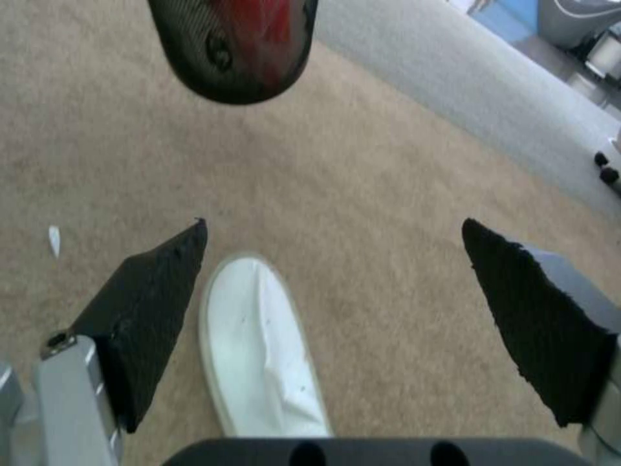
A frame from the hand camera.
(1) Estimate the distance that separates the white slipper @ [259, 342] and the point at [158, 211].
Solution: 0.181 m.
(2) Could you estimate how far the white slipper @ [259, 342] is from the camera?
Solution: 0.321 m.
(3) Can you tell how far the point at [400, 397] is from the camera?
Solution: 0.385 m.
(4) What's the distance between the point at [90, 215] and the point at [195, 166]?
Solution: 0.140 m.
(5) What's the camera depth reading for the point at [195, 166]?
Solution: 0.446 m.
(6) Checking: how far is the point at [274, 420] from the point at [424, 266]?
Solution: 0.349 m.
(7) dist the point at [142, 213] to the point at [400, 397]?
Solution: 0.352 m.
